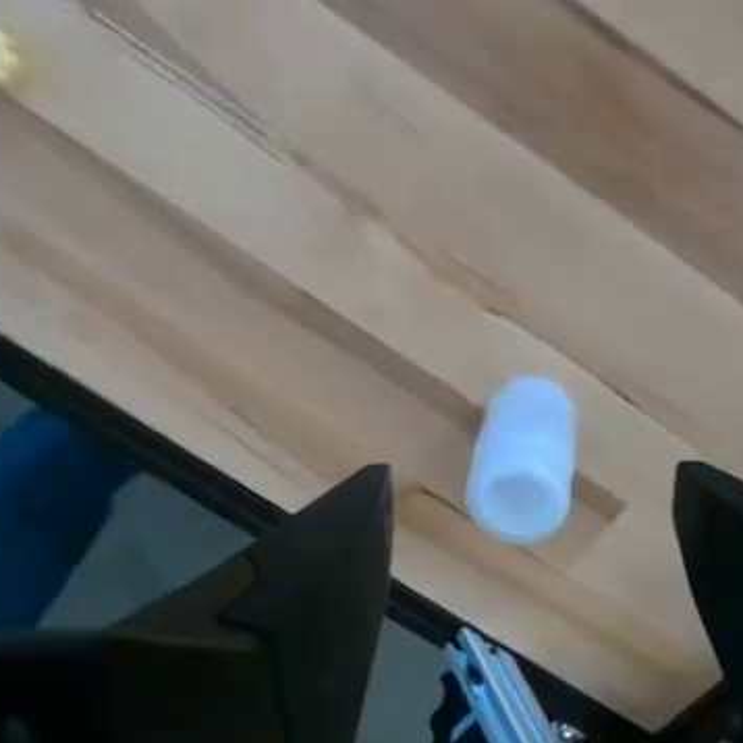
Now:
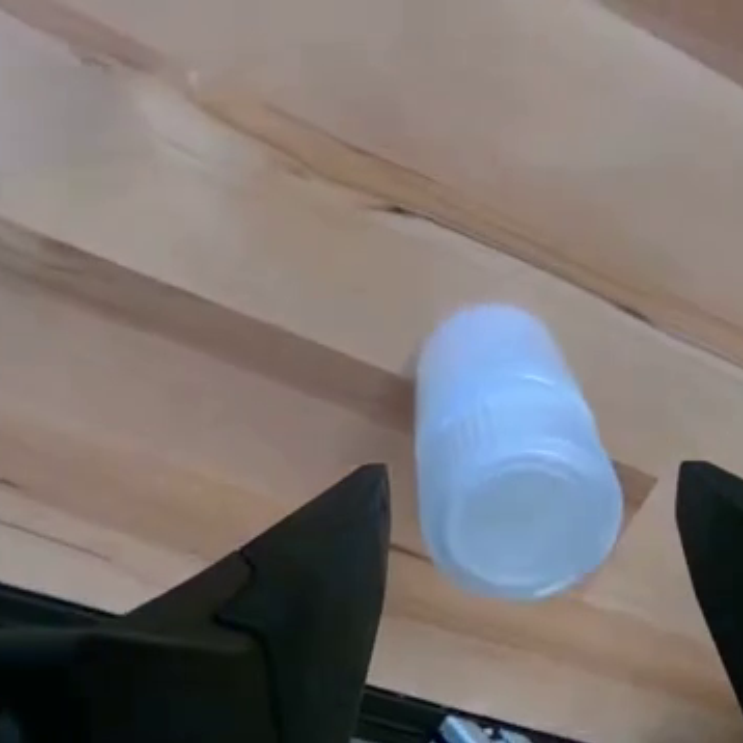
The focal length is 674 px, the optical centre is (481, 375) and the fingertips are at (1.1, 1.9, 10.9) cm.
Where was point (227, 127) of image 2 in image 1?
[406, 249]
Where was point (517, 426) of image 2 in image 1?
[524, 450]
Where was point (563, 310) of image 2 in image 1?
[581, 387]
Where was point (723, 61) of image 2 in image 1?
[700, 265]
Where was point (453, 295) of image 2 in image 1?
[518, 366]
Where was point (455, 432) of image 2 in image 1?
[496, 446]
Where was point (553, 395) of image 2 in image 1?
[549, 438]
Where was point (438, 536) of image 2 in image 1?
[475, 502]
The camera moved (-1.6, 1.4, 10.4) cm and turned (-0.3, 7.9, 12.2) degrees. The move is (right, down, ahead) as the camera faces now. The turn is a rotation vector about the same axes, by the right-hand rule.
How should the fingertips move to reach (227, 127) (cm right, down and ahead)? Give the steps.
In image 1: (406, 249)
Lens distortion: small
Corrected for the turn = (406, 249) rotated by (0.3, -7.9, -12.2) degrees = (284, 271)
Parallax in y = 271 - 127 = 144 px
Pixels from centre = 271 - 375 = -104 px
Depth = (focal length * move down - pixels from centre * move ahead) / parallax = (674 * 1.4 - (-104) * 10.4) / 144 = (943.6 - (-1081.6)) / 144 = 2025.2 / 144 = 14.1 cm
Right of the camera = (x - centre x) * depth / focal length = (227 - 481) * 14.1 / 674 = -5.3 cm
Down from the camera = (y - centre y) * depth / focal length = (127 - 375) * 14.1 / 674 = -5.2 cm
From the fingertips = (right, down, depth) - fingertips = (-5.3, -5.2, 14.1) - (1.1, 1.9, 10.9) = (-6.4, -7.1, 3.2) cm
Between the fingers? no
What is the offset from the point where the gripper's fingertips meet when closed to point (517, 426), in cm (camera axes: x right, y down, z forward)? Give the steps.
In image 1: (524, 450)
Lens distortion: small
Corrected for the turn = (524, 450) rotated by (0.3, -7.9, -12.2) degrees = (446, 445)
Parallax in x = 446 - 517 = -71 px
Pixels from centre = 446 - 481 = -35 px
Depth = (focal length * move right - pixels from centre * move ahead) / parallax = (674 * (-1.6) - (-35) * 10.4) / (-71) = (-1078.4 - (-364)) / (-71) = -714.4 / (-71) = 10.1 cm
Right of the camera = (x - centre x) * depth / focal length = (517 - 481) * 10.1 / 674 = 0.5 cm
Down from the camera = (y - centre y) * depth / focal length = (426 - 375) * 10.1 / 674 = 0.8 cm
From the fingertips = (right, down, depth) - fingertips = (0.5, 0.8, 10.1) - (1.1, 1.9, 10.9) = (-0.6, -1.1, -0.8) cm
Between the fingers? maybe
